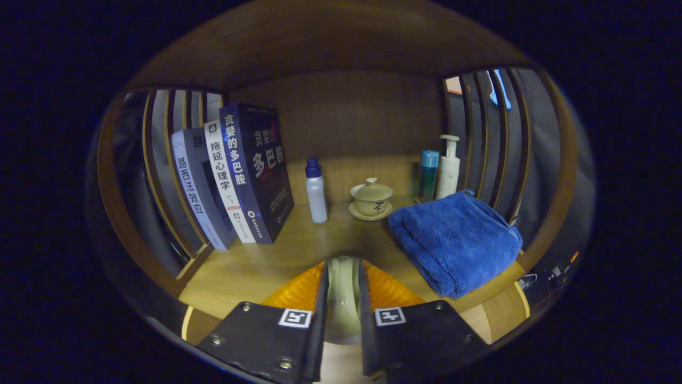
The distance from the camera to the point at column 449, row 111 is 31.6 centimetres.
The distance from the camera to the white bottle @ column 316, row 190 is 31.6 centimetres.
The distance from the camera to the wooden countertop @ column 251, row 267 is 22.8 centimetres.
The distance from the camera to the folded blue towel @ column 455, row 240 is 17.8 centimetres.
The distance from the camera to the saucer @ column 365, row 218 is 33.1 centimetres.
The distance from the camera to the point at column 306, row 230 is 32.7 centimetres.
